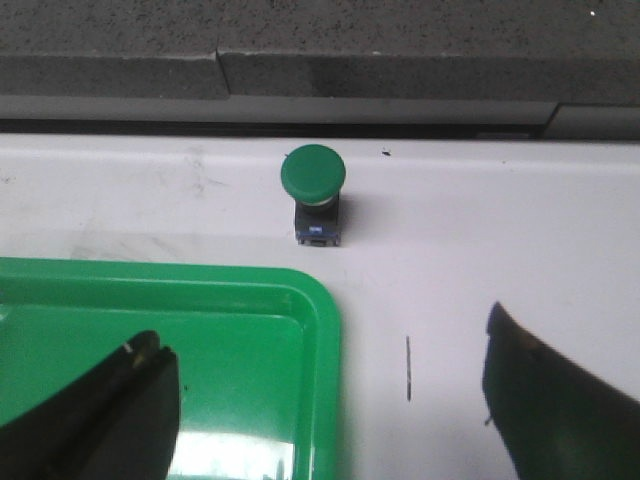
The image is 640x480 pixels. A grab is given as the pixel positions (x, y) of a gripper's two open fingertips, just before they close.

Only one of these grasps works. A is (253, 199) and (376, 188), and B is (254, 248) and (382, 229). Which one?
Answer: A

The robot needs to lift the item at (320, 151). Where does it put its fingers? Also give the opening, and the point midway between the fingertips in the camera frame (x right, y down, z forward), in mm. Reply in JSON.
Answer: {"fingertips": [[268, 199], [362, 191]], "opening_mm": 61, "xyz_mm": [-1, -21, 316]}

